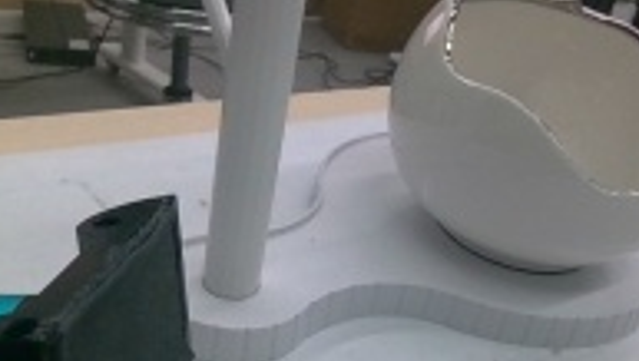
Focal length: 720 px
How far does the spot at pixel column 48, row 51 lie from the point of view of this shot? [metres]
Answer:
~2.119m
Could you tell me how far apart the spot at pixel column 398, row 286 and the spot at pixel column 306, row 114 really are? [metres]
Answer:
~0.199m
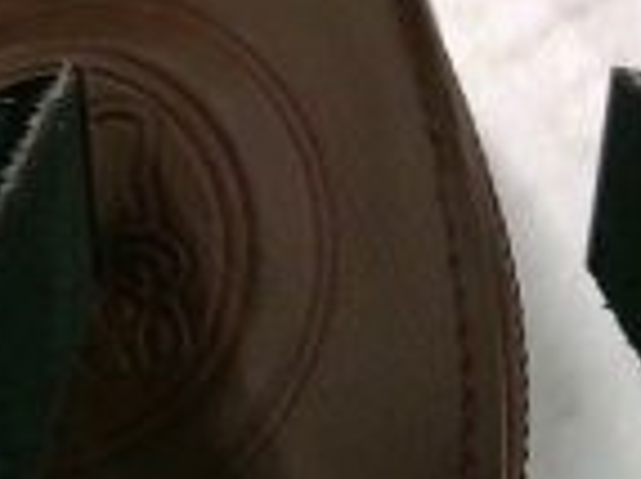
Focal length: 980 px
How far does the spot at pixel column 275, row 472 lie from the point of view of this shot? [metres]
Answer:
~0.091m
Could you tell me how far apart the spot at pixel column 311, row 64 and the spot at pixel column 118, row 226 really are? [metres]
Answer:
~0.026m
